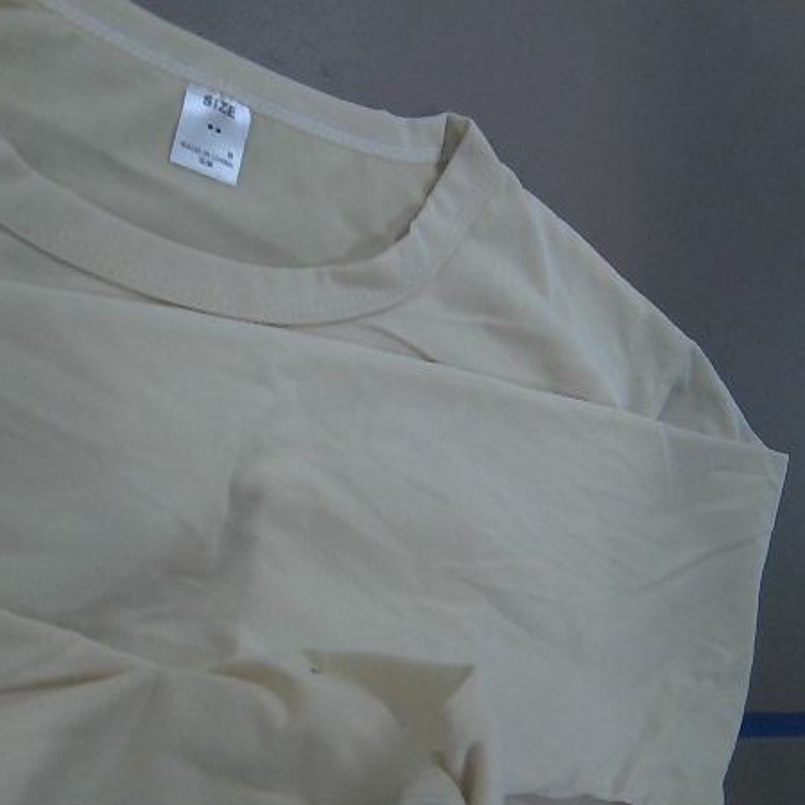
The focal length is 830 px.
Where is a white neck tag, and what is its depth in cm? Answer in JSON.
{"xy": [214, 124], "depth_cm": 24.6}
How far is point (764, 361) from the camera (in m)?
0.379
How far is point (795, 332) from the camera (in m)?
0.395
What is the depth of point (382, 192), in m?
0.276
